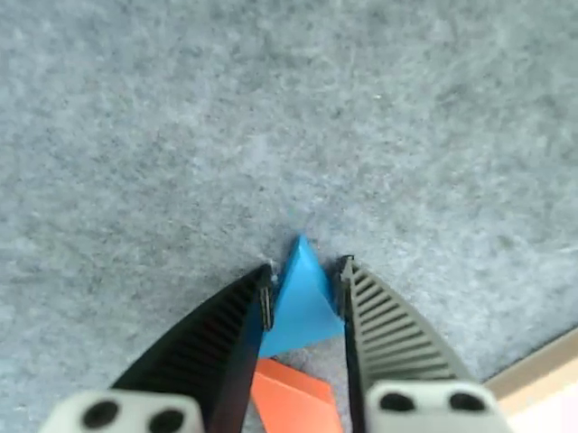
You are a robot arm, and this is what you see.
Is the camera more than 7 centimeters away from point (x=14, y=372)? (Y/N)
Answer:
Y
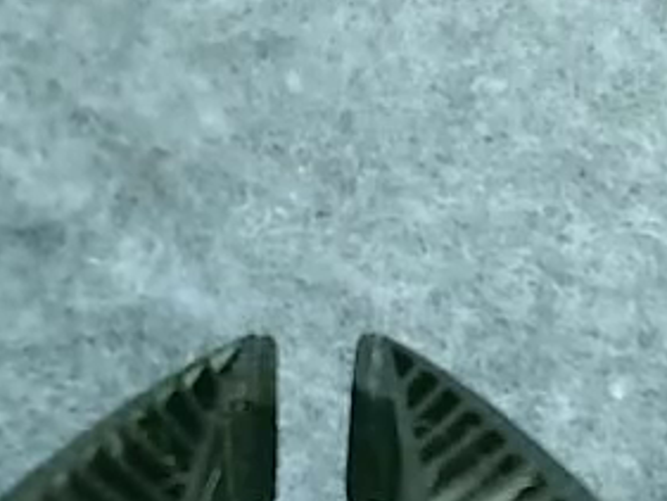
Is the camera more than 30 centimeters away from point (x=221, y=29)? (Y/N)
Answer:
N
